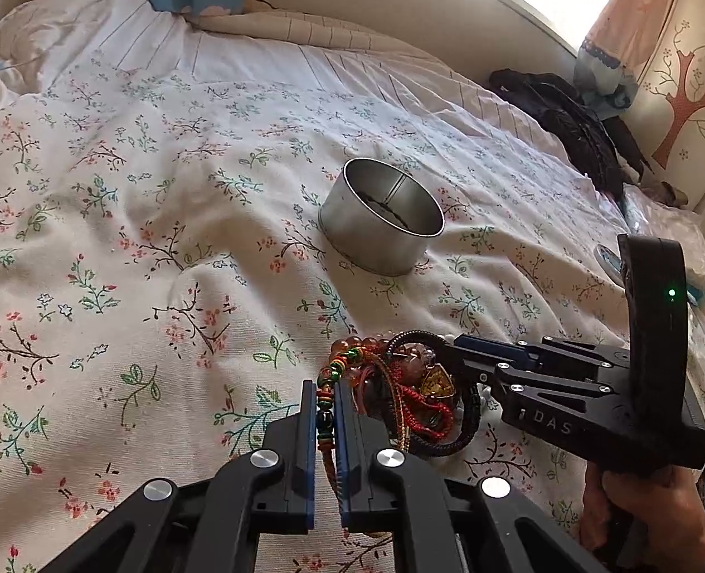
* **point x=173, y=280 camera depth:** 0.20 m
* **point x=222, y=254 observed depth:** 0.22 m
* **point x=372, y=384 observed depth:** 0.19 m
* **3D distance between point x=194, y=172 and point x=222, y=254:** 0.09 m
